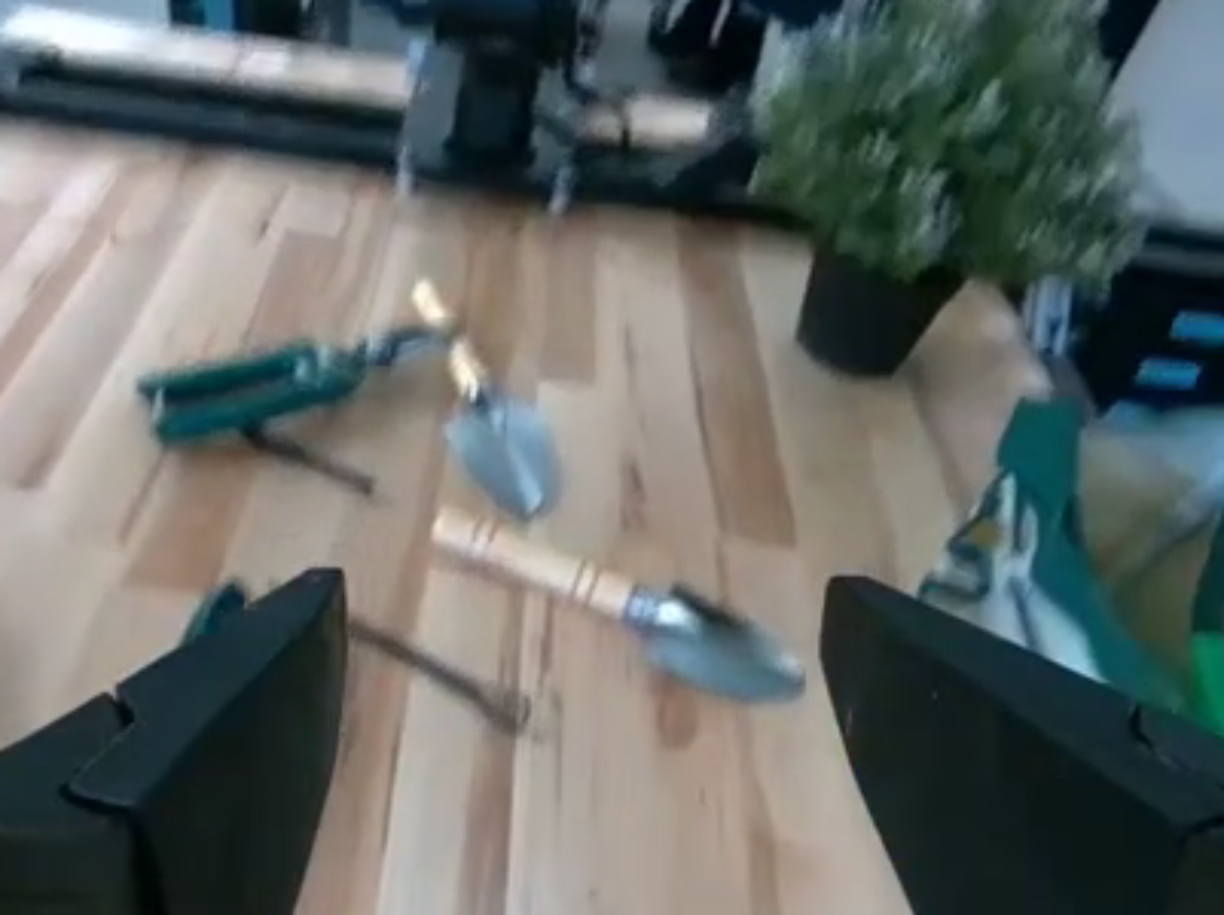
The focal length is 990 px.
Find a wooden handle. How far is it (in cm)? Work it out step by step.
Location: (471, 538)
Edge pixels: (434, 522), (628, 603)
Size in pixels = sqrt((628 - 434)^2 + (603 - 522)^2) = 210 px
Actual size: about 9.5 cm
Depth = focal length * actual size / size in pixels = 990 * 9.5 / 210 = 44.8 cm
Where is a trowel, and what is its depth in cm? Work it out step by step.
Location: (709, 648)
Edge pixels: (441, 513), (799, 692)
Size in pixels = sqrt((799 - 441)^2 + (692 - 513)^2) = 400 px
Actual size: about 17.6 cm
Depth = focal length * actual size / size in pixels = 990 * 17.6 / 400 = 43.6 cm
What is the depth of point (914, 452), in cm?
55.1
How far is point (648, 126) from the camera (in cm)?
76.8
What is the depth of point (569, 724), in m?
0.400
